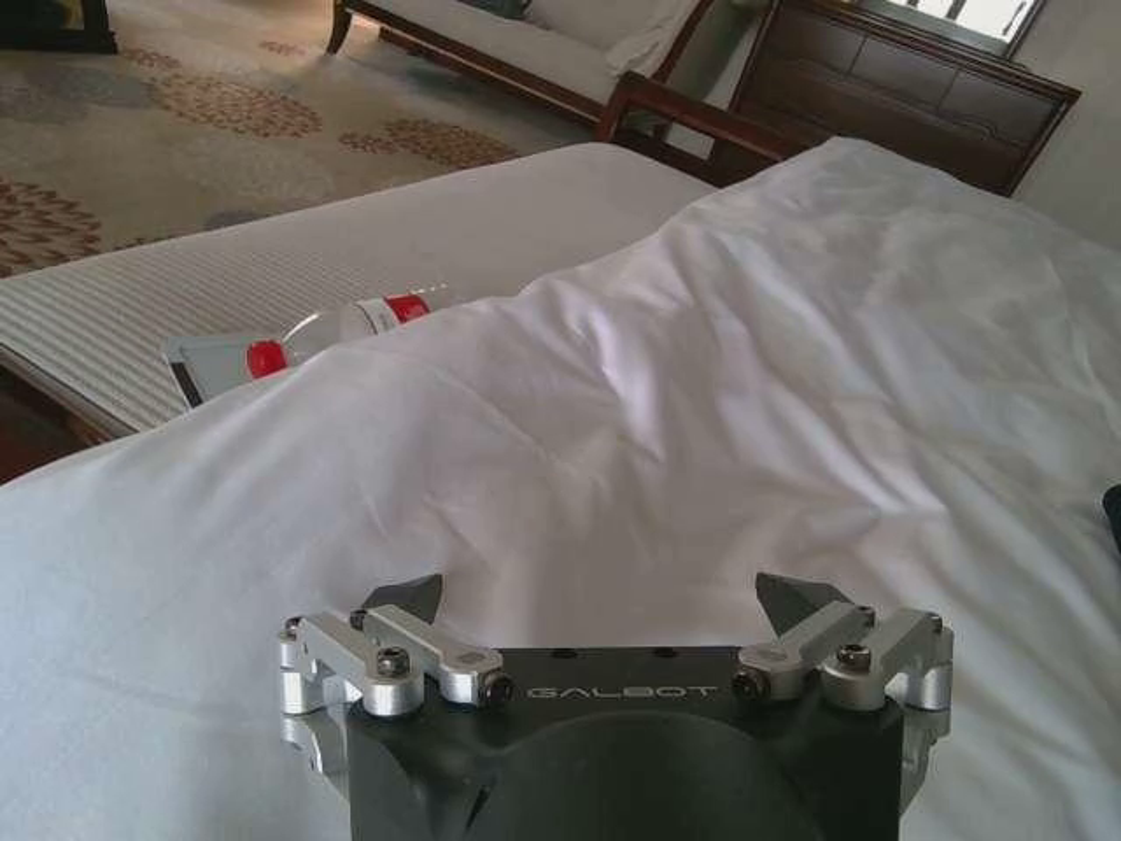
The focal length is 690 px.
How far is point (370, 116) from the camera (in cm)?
266.1
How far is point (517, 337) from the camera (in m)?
0.361
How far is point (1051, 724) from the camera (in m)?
0.262
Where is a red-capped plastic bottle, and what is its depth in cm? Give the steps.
Position in the image: (359, 319)
Edges: (247, 362), (445, 286)
Size in the image = sqrt((445 - 247)**2 + (362 - 286)**2) = 212 px
Physical size ~ 18.5 cm
Distance = focal length * physical size / size in the image = 690 * 18.5 / 212 = 60.2 cm
